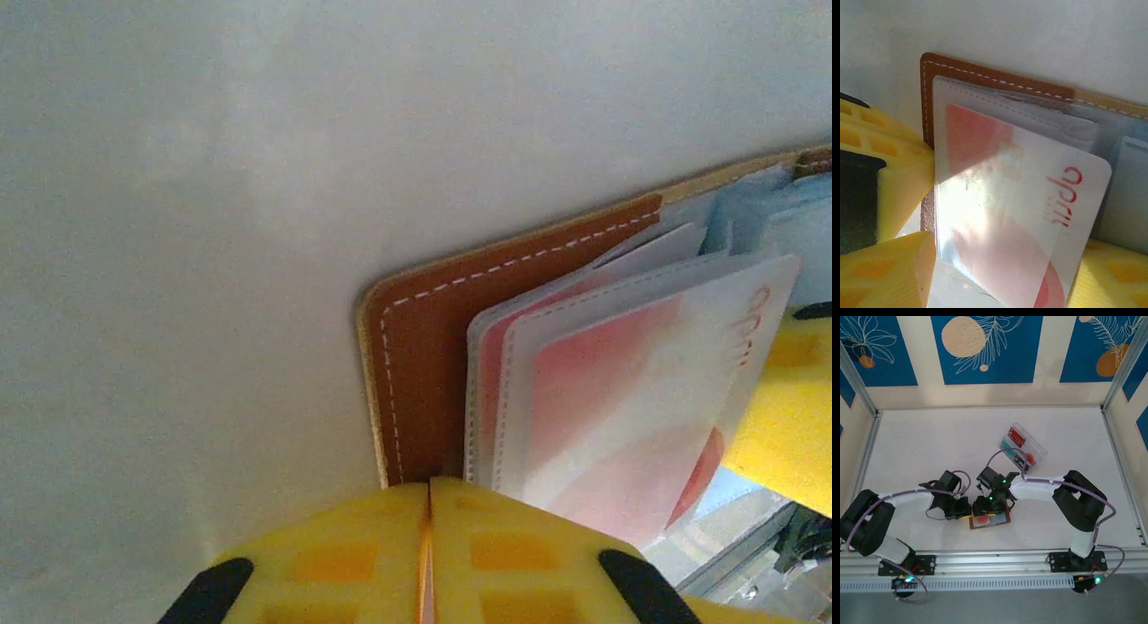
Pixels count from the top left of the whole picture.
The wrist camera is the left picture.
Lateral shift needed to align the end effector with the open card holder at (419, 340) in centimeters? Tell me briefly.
For the open card holder at (419, 340): 0.1 centimeters to the left.
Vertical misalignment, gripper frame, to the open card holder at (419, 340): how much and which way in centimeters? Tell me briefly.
A correction of 3.7 centimeters up.
